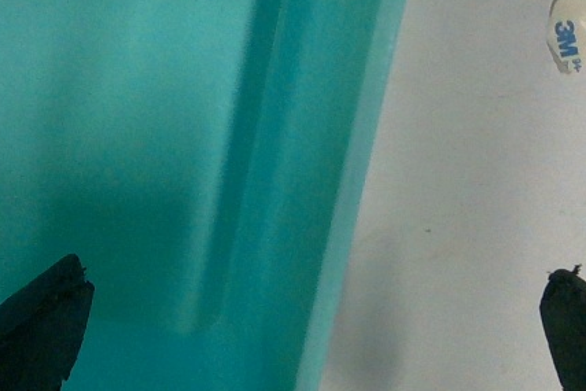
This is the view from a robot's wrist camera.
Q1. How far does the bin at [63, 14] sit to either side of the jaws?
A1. 75 millimetres left

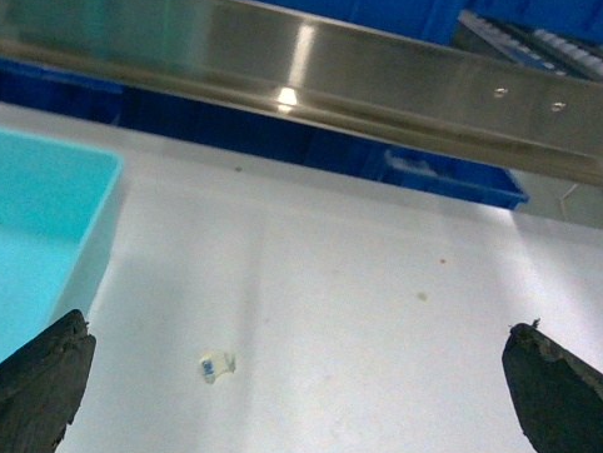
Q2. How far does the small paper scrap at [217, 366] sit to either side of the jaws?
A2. 39 millimetres left

